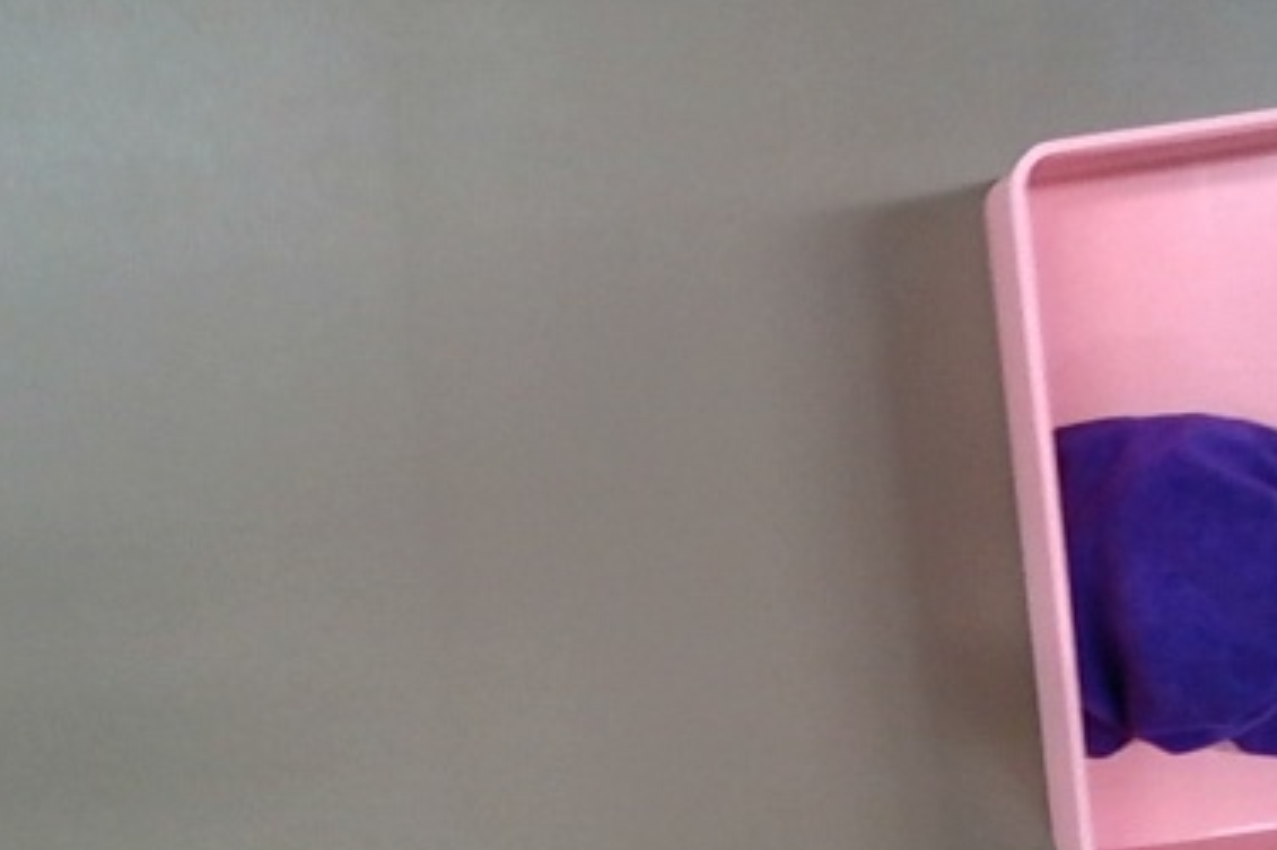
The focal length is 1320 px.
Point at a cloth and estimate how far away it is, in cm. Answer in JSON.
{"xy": [1204, 584], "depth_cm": 51.6}
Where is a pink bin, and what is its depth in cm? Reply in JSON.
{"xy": [1055, 672], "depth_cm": 49.7}
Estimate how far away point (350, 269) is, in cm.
55.6
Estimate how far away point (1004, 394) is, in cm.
55.5
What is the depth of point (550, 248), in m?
0.552
